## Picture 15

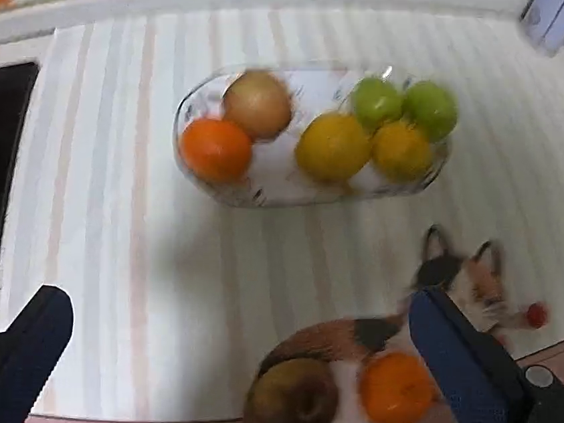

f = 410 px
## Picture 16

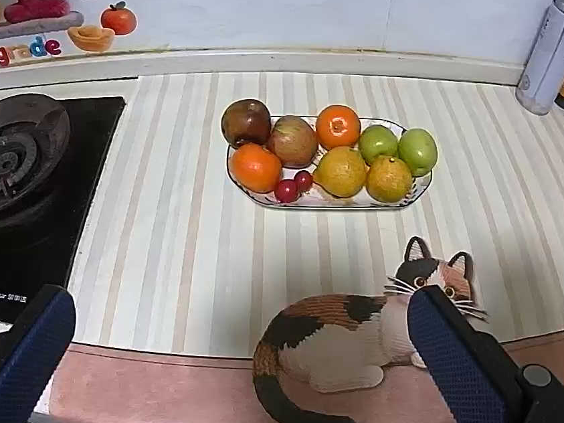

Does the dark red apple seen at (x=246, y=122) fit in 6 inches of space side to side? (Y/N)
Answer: Y
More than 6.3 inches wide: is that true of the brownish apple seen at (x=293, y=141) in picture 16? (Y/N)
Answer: N
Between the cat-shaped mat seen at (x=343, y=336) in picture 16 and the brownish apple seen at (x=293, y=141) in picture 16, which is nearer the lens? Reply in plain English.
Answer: The cat-shaped mat.
